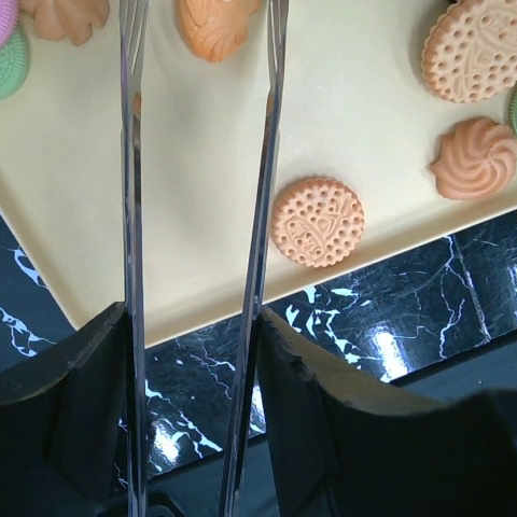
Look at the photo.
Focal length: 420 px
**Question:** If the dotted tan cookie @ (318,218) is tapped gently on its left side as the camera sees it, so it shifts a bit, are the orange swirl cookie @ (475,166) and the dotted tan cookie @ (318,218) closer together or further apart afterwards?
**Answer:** closer together

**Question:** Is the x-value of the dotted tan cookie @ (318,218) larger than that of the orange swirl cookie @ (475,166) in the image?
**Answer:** no

